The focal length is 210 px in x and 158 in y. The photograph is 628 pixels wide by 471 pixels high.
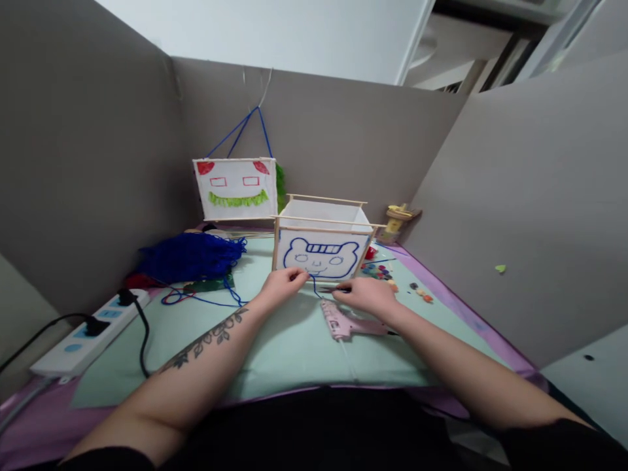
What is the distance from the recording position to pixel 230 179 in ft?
1.614

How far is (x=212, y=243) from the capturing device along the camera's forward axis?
494 millimetres

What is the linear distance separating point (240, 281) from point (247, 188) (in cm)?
30.3

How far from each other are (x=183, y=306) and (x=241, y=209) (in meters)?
0.316

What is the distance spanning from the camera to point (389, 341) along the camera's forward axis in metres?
0.383

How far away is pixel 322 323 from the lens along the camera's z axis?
0.400 meters

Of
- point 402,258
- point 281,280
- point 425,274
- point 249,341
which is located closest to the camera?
point 249,341

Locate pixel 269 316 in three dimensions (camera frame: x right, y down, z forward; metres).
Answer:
(-0.077, 0.188, 0.353)

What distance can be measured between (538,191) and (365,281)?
1.772 ft

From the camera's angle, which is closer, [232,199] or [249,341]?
[249,341]

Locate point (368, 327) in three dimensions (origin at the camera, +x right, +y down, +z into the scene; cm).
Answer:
(10.2, 23.2, 39.9)

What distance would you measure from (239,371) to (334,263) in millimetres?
299

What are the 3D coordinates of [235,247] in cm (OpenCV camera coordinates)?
(-20.5, 4.1, 52.3)

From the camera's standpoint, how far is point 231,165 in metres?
0.481

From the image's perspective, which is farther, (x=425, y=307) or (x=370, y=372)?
(x=425, y=307)

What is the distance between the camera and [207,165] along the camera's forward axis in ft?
1.543

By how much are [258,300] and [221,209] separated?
0.326 metres

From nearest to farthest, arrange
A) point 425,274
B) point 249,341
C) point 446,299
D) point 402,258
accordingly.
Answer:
point 249,341 → point 446,299 → point 425,274 → point 402,258

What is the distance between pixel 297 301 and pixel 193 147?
63.6cm

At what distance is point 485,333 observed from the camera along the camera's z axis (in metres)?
0.457

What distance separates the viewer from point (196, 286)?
1.413 ft

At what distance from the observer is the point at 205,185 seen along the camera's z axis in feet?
1.589

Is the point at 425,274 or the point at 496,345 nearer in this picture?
the point at 496,345
